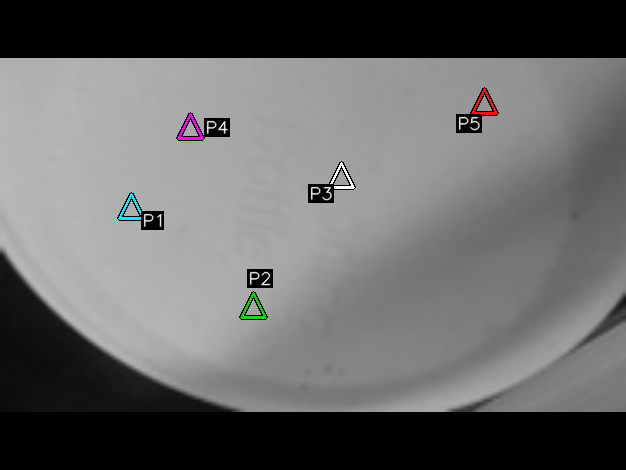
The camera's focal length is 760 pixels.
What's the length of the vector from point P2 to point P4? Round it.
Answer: 2 centimeters.
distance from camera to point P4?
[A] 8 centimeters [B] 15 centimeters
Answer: [A]
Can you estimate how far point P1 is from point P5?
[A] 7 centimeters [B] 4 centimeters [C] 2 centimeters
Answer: [B]
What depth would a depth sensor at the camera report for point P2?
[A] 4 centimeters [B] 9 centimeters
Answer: [B]
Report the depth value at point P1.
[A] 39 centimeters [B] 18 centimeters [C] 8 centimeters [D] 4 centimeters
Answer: [C]
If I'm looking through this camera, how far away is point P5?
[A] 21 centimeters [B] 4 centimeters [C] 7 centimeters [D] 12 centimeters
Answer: [C]
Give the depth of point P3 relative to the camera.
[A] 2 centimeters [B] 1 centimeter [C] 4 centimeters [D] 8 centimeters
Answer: [D]
